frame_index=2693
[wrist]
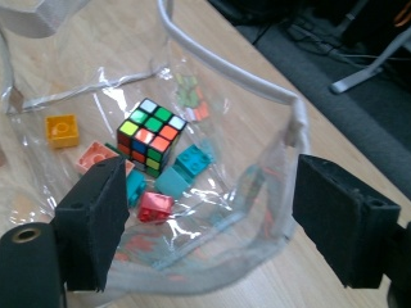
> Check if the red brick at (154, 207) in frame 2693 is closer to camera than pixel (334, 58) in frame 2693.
Yes.
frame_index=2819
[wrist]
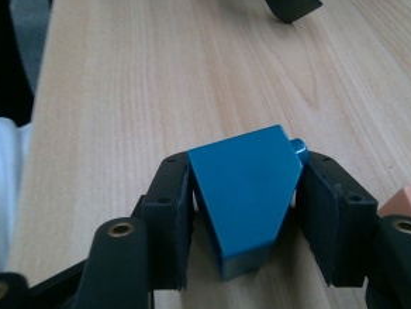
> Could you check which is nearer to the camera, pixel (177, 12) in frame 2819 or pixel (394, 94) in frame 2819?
Pixel (394, 94) in frame 2819.
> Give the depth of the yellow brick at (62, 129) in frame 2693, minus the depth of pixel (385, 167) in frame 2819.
19.3 cm.
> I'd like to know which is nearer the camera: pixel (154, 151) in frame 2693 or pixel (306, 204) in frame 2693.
Pixel (306, 204) in frame 2693.
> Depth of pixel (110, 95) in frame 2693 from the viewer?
37.1 cm.
